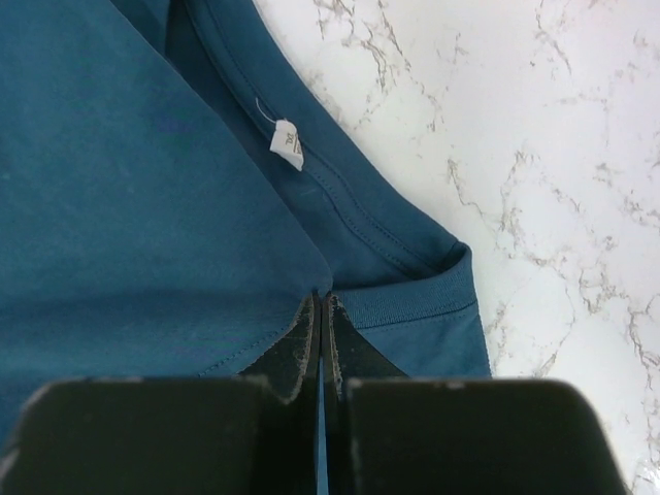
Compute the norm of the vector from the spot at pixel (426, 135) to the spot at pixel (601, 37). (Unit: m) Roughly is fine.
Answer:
0.09 m.
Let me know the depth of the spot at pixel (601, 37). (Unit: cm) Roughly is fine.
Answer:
18 cm.
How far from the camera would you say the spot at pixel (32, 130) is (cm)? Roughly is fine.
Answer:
17 cm.
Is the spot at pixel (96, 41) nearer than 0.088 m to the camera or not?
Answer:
No.
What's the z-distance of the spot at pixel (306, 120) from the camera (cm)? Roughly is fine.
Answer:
17 cm.
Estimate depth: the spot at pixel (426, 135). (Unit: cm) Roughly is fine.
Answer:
18 cm.
